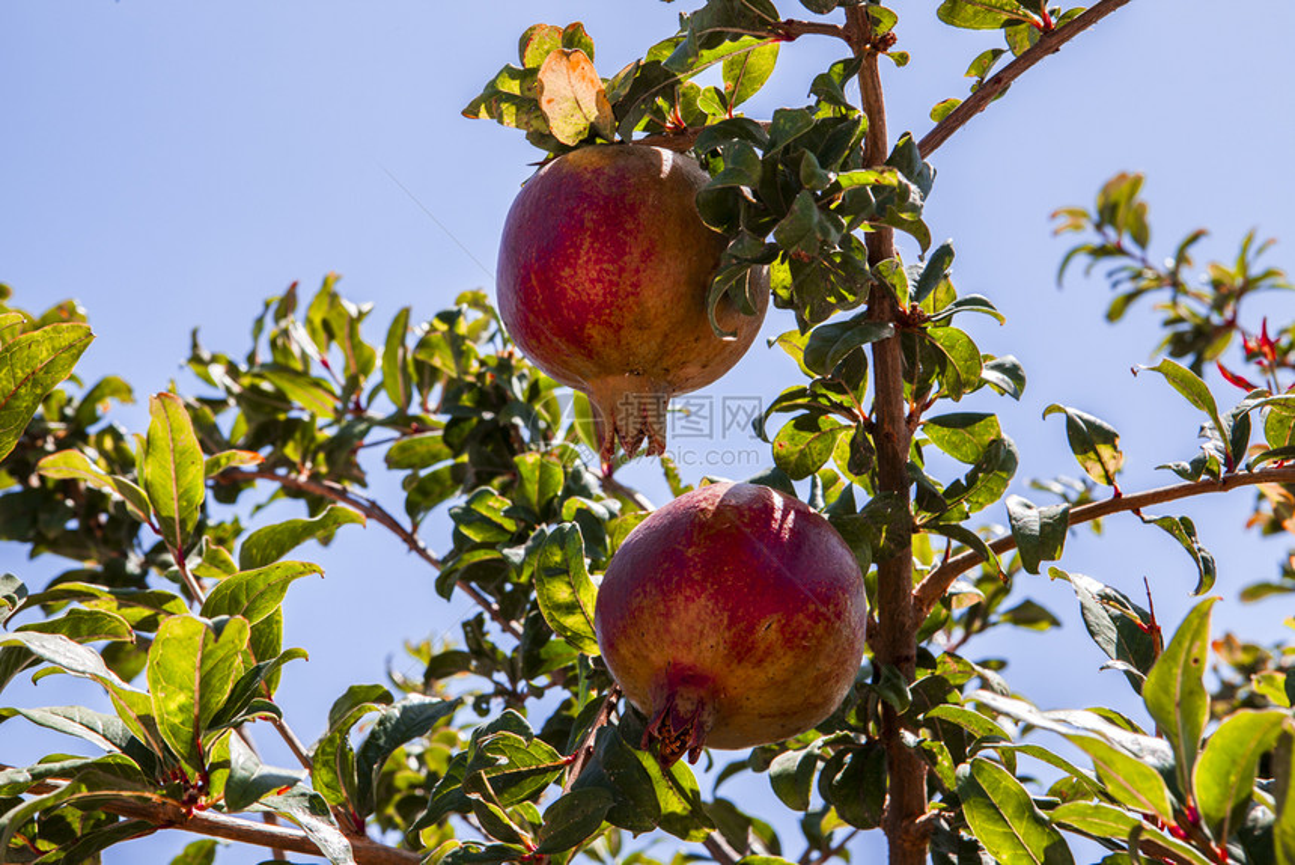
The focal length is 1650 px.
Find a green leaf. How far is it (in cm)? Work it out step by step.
Location: (1182, 689)
Edge pixels: (1182, 787), (1196, 605)
Span in pixels = √((1196 - 1182)² + (787 - 605)²) = 183 px
True span ≈ 5.1 cm
Depth = focal length × true span / span in pixels = 1650 × 5.1 / 183 = 46.0 cm
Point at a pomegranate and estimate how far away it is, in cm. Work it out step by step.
Location: (621, 287)
Edge pixels: (581, 148), (663, 449)
Span in pixels = √((663 - 581)² + (449 - 148)²) = 312 px
True span ≈ 10.3 cm
Depth = focal length × true span / span in pixels = 1650 × 10.3 / 312 = 54.5 cm
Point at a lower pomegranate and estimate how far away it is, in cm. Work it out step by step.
Location: (731, 620)
Edge pixels: (643, 746), (818, 514)
Span in pixels = √((818 - 643)² + (746 - 514)²) = 291 px
True span ≈ 9.1 cm
Depth = focal length × true span / span in pixels = 1650 × 9.1 / 291 = 51.6 cm
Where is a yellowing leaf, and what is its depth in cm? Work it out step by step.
Location: (572, 97)
Edge pixels: (556, 51), (586, 136)
Span in pixels = √((586 - 556)² + (136 - 51)²) = 90 px
True span ≈ 3.1 cm
Depth = focal length × true span / span in pixels = 1650 × 3.1 / 90 = 56.8 cm
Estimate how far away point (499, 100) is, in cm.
60.1
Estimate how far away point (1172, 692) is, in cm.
45.6
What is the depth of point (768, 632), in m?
0.506
